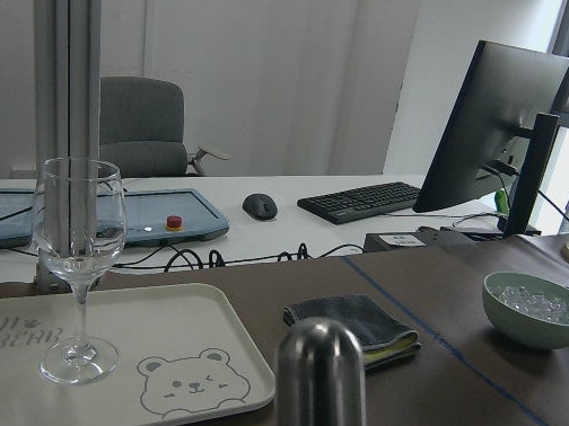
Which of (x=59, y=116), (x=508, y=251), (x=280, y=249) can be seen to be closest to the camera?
(x=59, y=116)

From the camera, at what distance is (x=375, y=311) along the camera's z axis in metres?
0.651

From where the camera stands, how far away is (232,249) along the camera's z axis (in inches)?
40.82

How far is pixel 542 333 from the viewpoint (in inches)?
24.16

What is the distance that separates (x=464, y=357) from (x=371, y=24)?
208.7 cm

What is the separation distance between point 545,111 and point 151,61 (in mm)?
1858

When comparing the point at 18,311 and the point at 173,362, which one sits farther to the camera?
the point at 18,311

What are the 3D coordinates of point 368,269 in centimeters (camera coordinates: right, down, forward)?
(12.8, 8.7, 80.1)

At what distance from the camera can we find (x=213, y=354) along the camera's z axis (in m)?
0.546

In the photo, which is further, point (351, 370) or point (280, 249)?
point (280, 249)

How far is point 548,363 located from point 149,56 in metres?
2.300

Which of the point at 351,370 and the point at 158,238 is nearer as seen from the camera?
the point at 351,370

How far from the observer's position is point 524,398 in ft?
1.828

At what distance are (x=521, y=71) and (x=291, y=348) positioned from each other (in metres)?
1.051

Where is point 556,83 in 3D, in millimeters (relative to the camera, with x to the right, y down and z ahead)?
(620, -296, 1201)

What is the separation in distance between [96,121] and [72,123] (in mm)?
24

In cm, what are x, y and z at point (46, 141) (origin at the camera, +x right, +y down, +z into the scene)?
(-24.9, -7.5, 55.1)

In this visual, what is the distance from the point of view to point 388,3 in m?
2.325

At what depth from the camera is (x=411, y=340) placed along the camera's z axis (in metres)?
0.598

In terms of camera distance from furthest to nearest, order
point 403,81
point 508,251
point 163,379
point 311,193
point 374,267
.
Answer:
1. point 403,81
2. point 311,193
3. point 508,251
4. point 374,267
5. point 163,379

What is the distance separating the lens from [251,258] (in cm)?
101.7

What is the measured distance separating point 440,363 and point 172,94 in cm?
187.6

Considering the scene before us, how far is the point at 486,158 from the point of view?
3.531 ft
